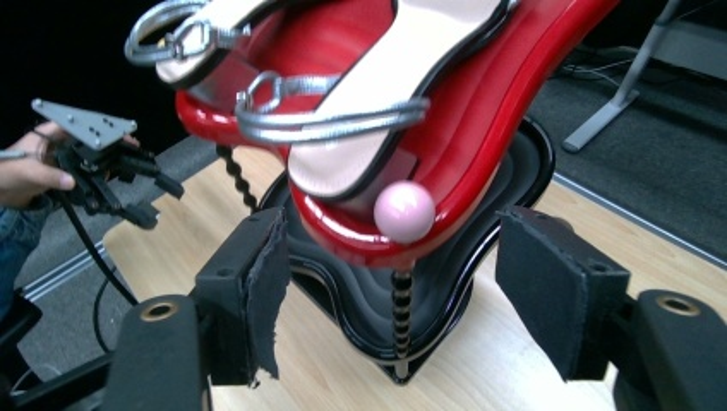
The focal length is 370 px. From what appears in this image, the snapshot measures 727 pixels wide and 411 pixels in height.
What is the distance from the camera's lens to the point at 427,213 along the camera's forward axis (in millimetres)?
185

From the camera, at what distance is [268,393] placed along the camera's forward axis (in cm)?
45.8

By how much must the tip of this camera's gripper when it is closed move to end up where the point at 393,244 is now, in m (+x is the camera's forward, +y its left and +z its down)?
(0.093, -0.008, 0.015)

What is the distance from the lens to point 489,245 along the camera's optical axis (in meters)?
0.372

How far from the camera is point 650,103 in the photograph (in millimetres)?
1621

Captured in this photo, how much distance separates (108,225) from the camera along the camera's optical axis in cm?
151.7

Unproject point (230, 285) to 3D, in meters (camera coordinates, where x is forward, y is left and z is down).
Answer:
(0.066, 0.024, 0.014)

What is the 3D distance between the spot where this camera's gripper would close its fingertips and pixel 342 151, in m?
0.102

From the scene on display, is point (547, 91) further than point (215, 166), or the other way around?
point (547, 91)

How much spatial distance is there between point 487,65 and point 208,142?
1739 mm

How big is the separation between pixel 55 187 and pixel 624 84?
1945mm

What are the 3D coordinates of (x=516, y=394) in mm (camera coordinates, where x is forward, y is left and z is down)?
(432, -179, 221)

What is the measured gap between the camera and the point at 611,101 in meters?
1.610

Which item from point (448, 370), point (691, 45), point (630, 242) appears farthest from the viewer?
point (691, 45)

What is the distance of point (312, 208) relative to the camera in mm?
221

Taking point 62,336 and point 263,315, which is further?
point 62,336

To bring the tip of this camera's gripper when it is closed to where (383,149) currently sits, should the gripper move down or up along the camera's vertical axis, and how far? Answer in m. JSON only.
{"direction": "up", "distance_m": 0.035}

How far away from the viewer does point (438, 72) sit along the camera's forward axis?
7.67 inches

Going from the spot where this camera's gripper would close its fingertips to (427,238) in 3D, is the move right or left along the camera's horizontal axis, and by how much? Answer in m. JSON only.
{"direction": "right", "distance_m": 0.026}

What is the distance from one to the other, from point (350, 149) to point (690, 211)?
1571 mm

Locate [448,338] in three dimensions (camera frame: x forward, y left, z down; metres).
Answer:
(0.478, -0.110, 0.171)

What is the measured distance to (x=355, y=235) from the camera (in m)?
0.211

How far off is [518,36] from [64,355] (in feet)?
4.952

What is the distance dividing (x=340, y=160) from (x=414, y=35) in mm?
84

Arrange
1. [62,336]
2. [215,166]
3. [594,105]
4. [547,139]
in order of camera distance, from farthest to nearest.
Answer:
[594,105] → [62,336] → [215,166] → [547,139]

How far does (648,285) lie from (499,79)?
1.471 ft

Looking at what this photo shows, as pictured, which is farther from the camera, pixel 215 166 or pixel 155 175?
pixel 215 166
